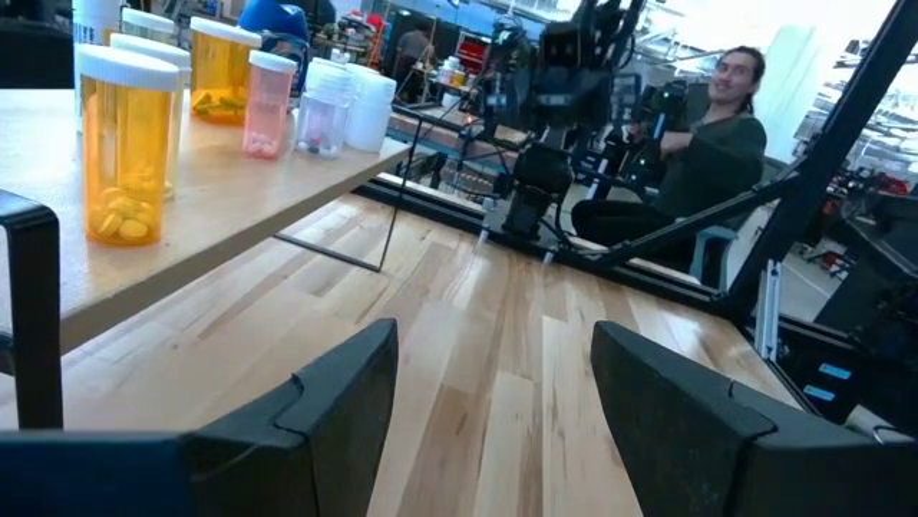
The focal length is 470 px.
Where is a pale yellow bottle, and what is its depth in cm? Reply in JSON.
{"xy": [129, 81], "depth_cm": 13.8}
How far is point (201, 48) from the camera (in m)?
0.317
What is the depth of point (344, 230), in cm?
61.3
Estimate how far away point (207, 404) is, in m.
0.297
